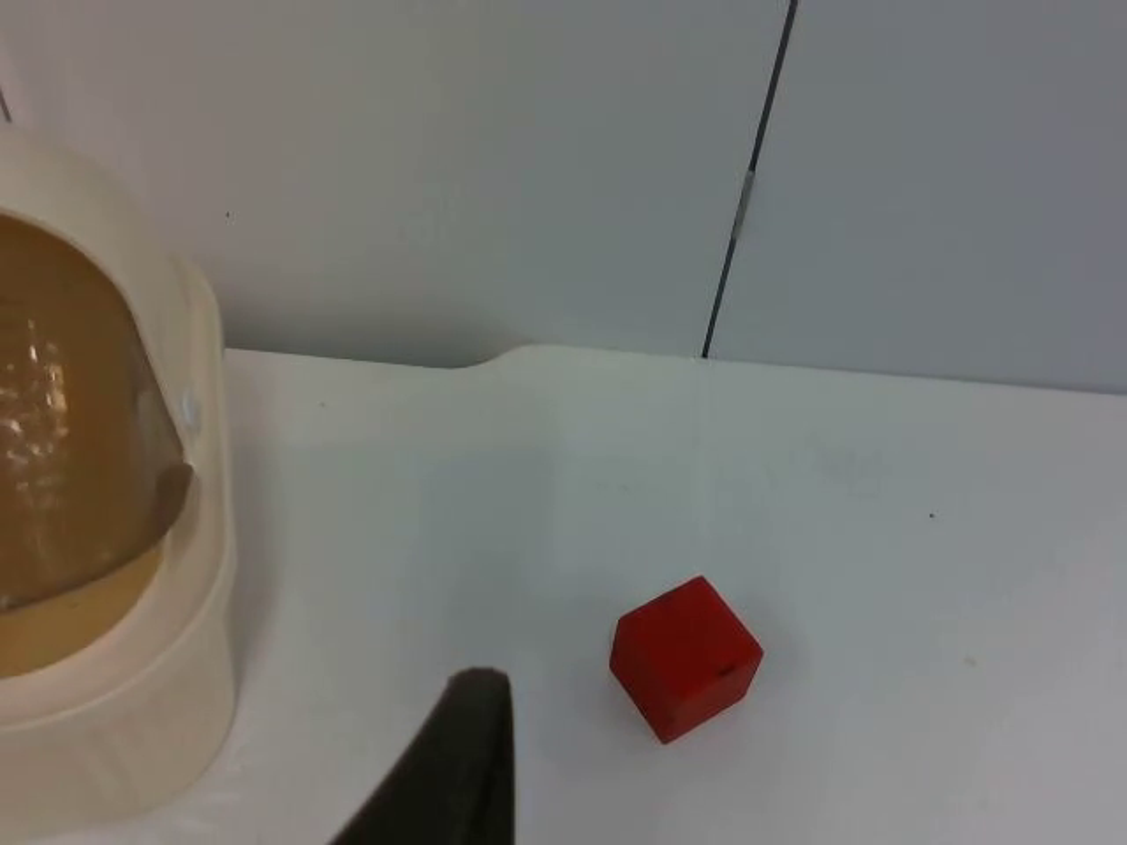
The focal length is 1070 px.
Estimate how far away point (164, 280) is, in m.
0.45
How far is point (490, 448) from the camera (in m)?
0.64
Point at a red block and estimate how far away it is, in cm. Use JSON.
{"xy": [685, 657], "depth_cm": 49.9}
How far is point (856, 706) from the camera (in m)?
0.55
